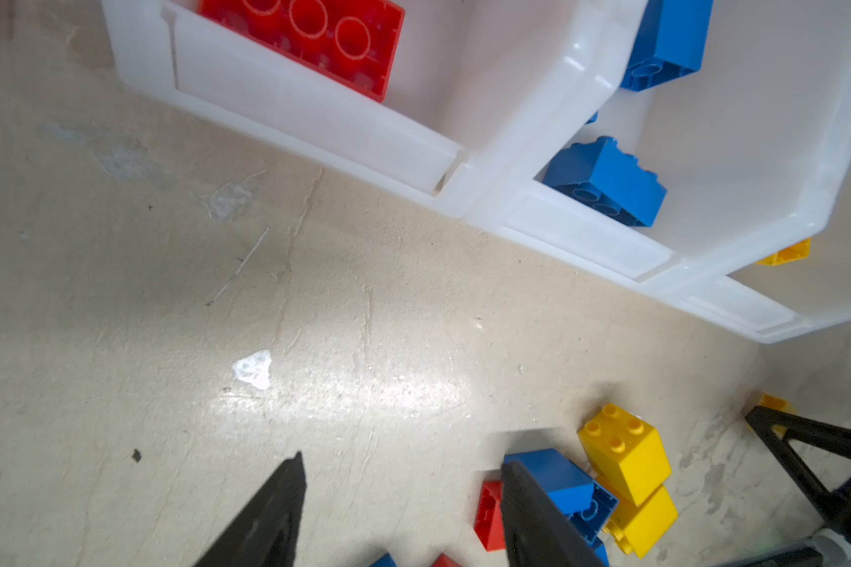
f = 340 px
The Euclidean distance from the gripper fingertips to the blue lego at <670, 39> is 0.207 metres.
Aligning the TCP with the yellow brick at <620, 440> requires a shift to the right.
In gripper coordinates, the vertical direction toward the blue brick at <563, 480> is down.
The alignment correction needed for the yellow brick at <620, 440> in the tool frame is 0.133 metres right and 0.080 metres down.
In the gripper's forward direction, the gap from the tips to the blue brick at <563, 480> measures 0.065 metres.
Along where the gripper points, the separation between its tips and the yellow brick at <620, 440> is 0.080 metres.
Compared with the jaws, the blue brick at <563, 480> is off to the right.
